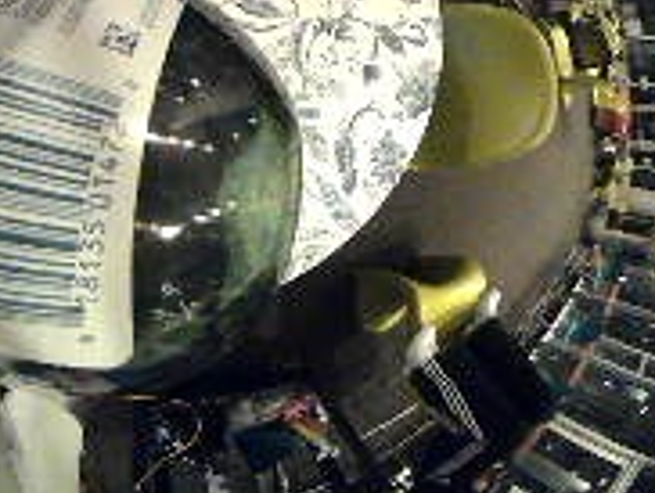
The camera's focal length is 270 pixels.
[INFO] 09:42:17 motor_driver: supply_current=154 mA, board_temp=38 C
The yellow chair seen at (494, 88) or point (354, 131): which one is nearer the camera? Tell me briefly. Point (354, 131).
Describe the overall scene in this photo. A dark, shiny glass object with a large barcode label fills the left side, next to a white sheet with a dark floral pattern. Yellow seat-like objects are near a greyish-brown rounded surface. Around the right and bottom edges is a cluttered, dark background with many small bright details.
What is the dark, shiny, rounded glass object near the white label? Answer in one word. Bottle
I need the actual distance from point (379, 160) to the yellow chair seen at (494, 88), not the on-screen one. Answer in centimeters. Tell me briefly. Close to 49.1 cm.
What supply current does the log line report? The log line reports a supply current of 154 mA.
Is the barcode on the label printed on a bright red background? No, the background is whitish.
